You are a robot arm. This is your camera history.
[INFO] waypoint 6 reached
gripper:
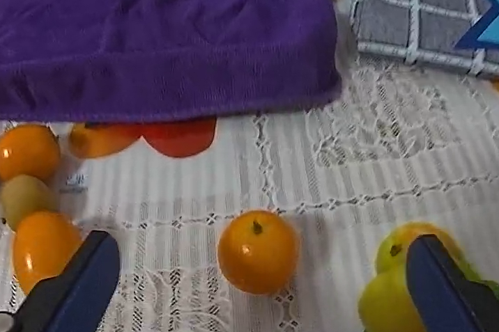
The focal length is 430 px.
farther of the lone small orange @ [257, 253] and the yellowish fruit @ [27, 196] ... The yellowish fruit
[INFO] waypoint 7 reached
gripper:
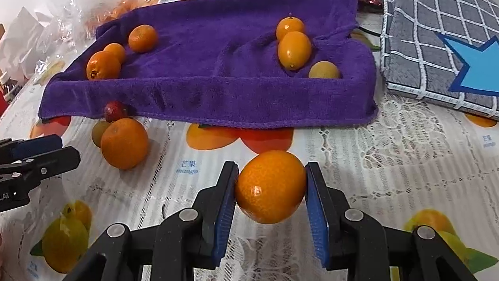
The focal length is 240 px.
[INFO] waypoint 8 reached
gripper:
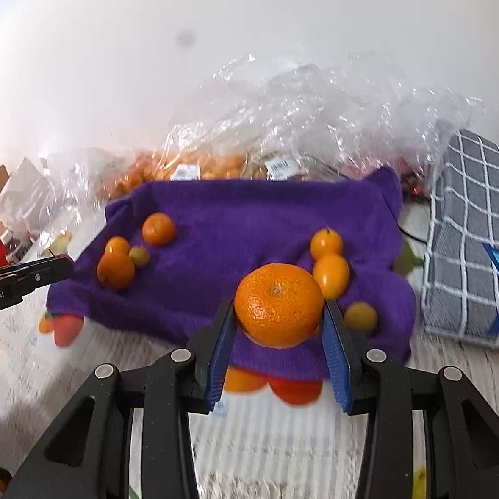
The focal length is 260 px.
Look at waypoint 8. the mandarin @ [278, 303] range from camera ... 104 mm
